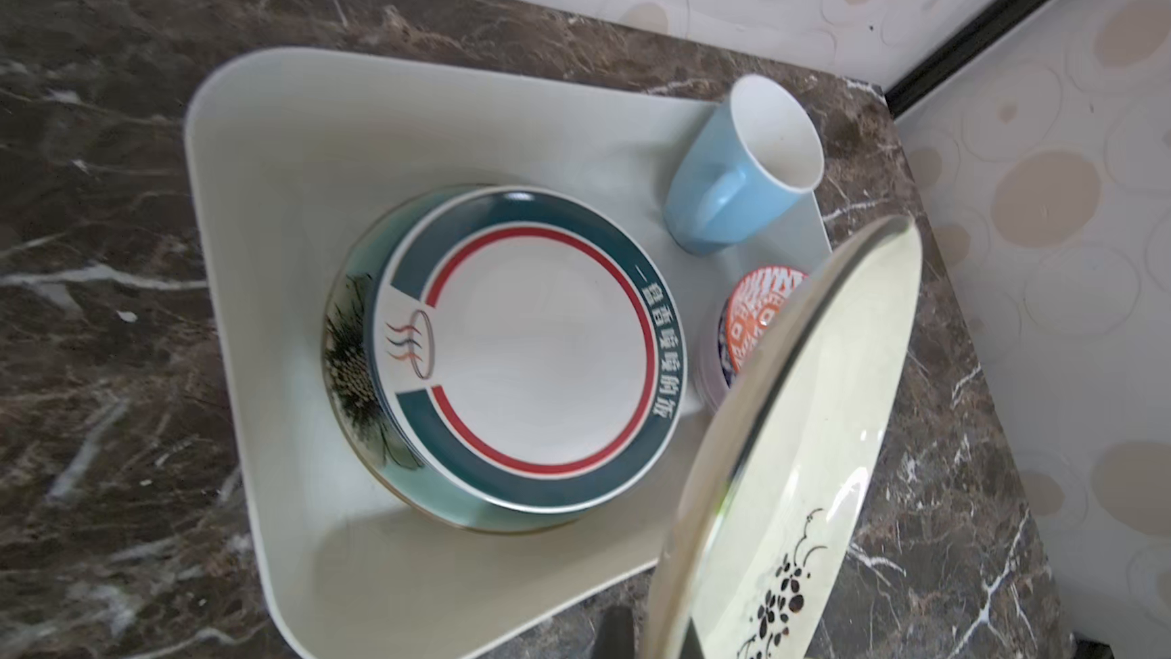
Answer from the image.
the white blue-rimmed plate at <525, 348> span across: 0.18 metres.
